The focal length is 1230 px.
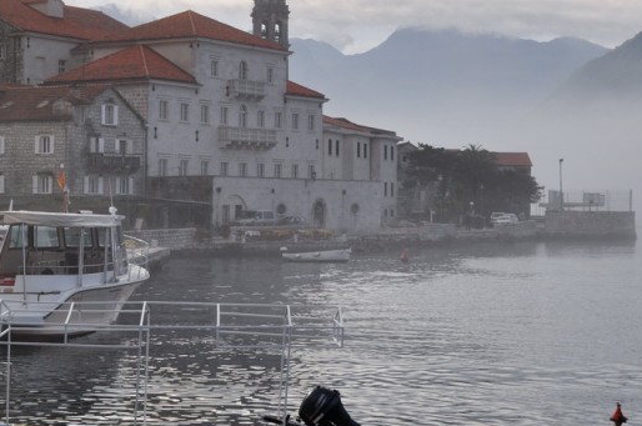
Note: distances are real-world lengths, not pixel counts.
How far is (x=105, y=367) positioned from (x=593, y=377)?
14.3m

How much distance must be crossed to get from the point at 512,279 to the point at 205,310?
1242 inches

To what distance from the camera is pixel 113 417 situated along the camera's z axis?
2784 cm

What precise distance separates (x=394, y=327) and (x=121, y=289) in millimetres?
11709

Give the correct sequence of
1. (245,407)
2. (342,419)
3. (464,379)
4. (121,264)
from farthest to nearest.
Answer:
(121,264) → (464,379) → (245,407) → (342,419)

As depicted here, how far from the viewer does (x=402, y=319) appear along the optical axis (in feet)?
171

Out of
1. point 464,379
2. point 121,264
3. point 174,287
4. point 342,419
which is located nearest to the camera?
point 342,419

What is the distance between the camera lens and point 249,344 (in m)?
42.5

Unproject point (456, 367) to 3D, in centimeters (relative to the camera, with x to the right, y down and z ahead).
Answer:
(416, 475, 3761)

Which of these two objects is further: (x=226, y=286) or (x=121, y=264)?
(x=226, y=286)

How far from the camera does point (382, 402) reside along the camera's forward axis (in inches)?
1221

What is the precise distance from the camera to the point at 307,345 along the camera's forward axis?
42.6m

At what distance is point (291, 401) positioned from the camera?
3090cm

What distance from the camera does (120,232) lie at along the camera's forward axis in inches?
1765

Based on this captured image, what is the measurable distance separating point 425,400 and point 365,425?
3.63 m

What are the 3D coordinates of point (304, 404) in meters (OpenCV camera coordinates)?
(-0.30, 3.39, 21.88)

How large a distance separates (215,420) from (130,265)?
19192 mm

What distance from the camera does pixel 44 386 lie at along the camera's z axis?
32.1 m

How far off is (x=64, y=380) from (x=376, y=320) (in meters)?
20.2

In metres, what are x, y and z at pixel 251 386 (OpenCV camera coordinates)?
(-1.83, 4.60, 32.71)

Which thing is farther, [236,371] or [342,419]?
[236,371]

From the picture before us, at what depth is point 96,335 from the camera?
140 feet

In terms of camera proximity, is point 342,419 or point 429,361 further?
point 429,361
